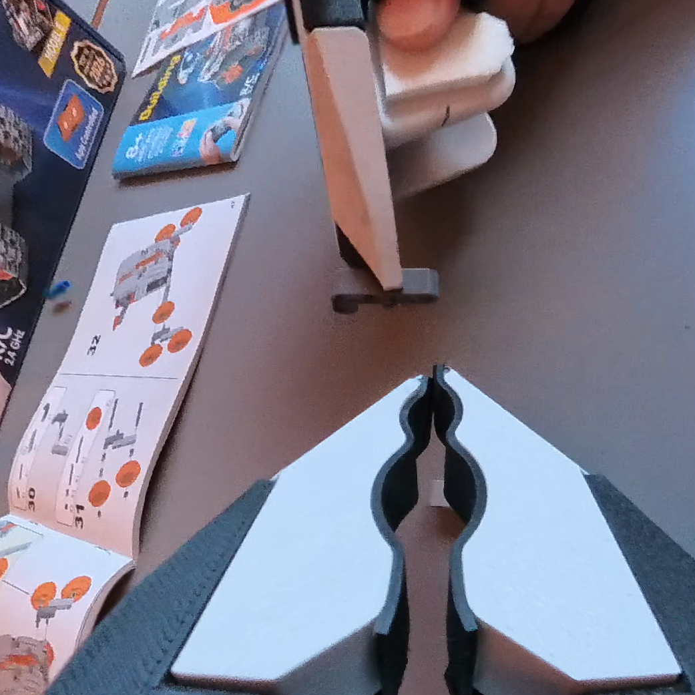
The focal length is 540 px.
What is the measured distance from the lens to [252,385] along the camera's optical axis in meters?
0.243

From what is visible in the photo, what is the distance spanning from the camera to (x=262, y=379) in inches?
9.47

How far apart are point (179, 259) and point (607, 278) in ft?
0.754

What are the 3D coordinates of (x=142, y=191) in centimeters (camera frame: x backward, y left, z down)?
(-37.7, 12.2, -9.1)

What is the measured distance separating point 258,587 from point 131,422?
0.729 ft

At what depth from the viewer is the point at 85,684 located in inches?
2.55

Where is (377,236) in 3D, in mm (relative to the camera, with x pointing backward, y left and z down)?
(-151, -9, -29)

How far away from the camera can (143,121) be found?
400 mm

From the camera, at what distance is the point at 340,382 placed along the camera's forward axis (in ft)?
0.694

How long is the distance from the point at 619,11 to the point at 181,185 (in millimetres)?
244

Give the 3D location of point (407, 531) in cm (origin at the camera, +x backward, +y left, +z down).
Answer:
(-16.7, -2.0, 6.0)

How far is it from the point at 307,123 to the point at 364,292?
16.4 cm

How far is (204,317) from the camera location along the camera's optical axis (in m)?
0.282

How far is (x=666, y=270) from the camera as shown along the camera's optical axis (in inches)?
5.82

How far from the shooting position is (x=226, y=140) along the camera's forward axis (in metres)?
0.324

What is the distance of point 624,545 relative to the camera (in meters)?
0.072
